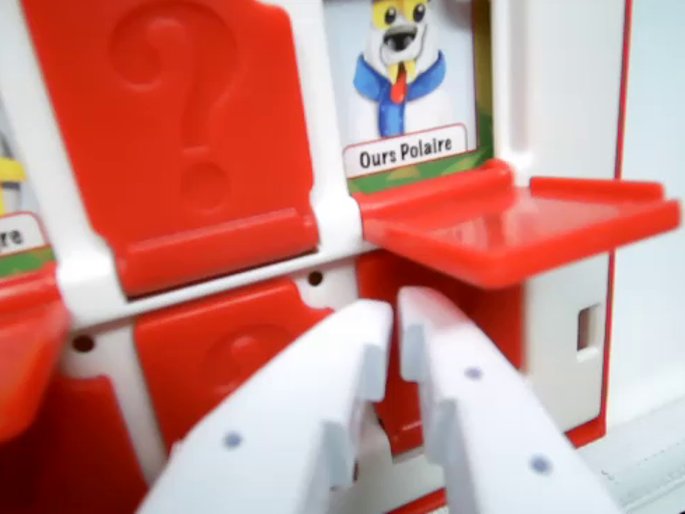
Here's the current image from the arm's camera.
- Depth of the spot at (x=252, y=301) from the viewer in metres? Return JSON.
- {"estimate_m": 0.067}
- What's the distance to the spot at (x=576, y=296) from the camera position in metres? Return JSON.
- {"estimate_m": 0.088}
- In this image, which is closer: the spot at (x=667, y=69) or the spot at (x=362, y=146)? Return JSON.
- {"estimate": "spot at (x=362, y=146)"}
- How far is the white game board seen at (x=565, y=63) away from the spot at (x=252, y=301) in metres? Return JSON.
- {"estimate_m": 0.057}
